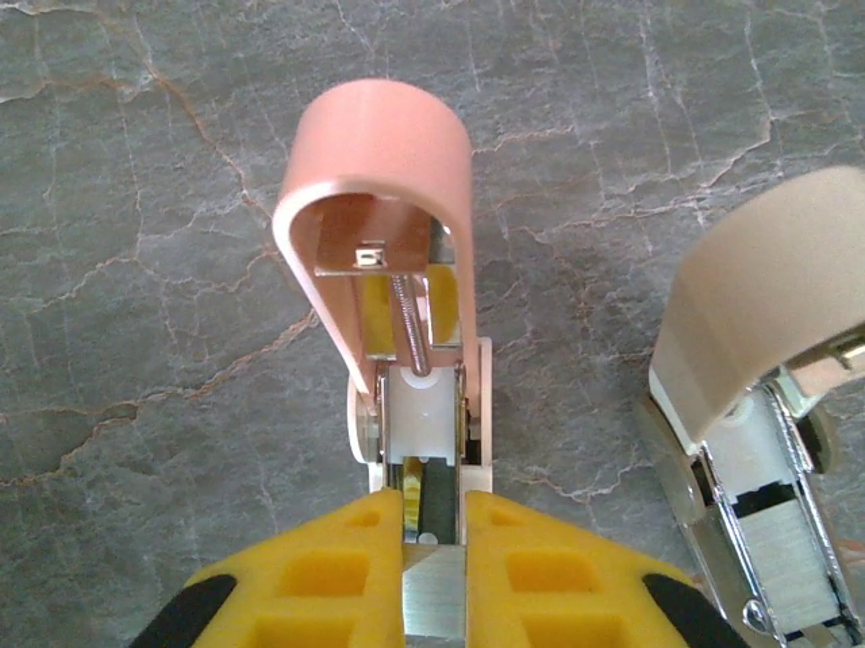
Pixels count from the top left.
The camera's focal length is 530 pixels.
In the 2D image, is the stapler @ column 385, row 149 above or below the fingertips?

above

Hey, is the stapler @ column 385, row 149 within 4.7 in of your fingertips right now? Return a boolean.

true

